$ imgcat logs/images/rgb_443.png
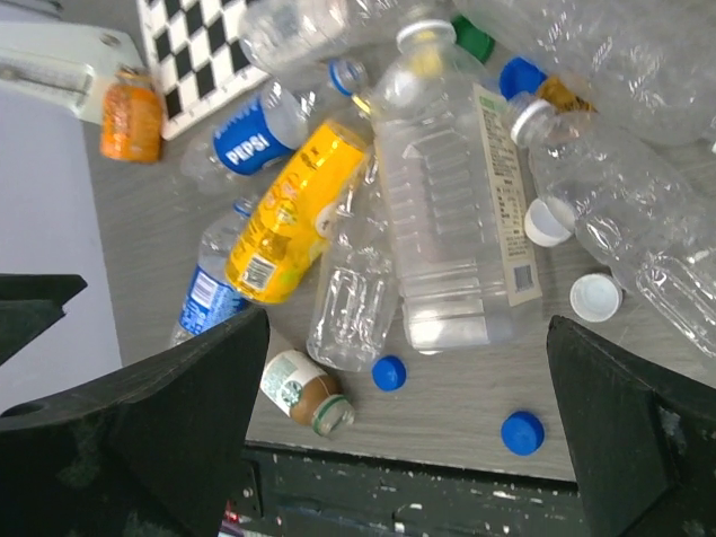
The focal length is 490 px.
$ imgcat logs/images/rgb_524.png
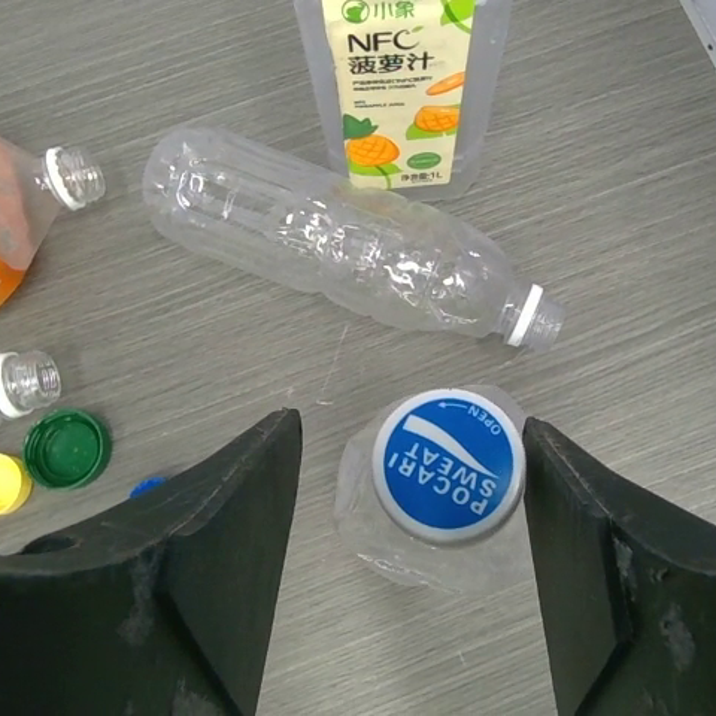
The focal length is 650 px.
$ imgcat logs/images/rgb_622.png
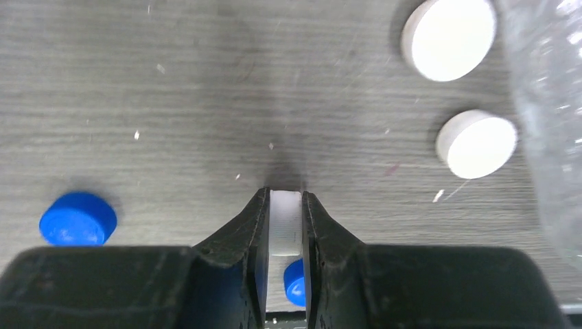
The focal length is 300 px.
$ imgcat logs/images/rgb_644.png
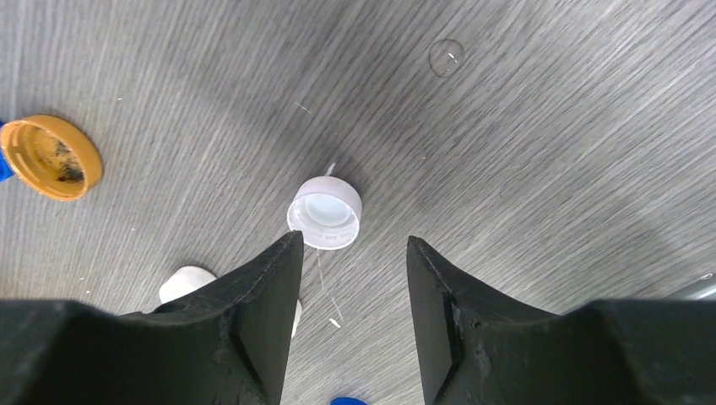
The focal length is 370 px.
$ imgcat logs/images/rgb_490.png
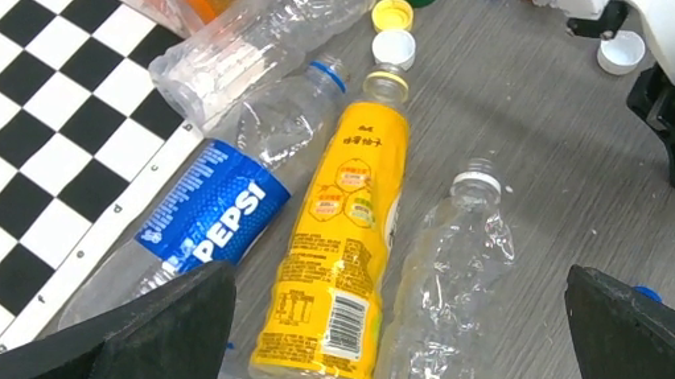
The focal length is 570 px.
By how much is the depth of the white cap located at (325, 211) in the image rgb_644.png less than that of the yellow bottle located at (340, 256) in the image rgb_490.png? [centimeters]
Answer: 14.3
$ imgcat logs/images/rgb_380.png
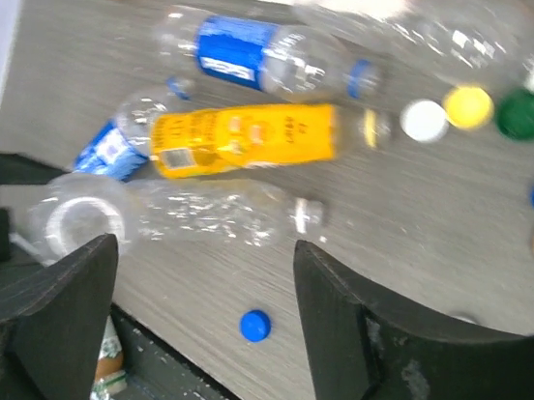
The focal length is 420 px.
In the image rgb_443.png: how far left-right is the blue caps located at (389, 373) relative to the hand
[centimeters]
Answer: left by 1.9
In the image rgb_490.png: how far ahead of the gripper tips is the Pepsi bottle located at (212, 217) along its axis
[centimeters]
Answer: 12.3
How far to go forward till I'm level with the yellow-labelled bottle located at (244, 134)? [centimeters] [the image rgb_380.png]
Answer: 19.1
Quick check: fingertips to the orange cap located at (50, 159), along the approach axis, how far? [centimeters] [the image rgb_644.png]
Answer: 4.8
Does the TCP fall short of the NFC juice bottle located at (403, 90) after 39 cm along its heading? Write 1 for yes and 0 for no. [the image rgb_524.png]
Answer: 0
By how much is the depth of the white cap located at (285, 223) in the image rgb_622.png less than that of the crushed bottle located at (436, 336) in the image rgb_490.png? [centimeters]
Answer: 14.8
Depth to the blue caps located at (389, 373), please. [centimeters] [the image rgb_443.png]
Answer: 42.7
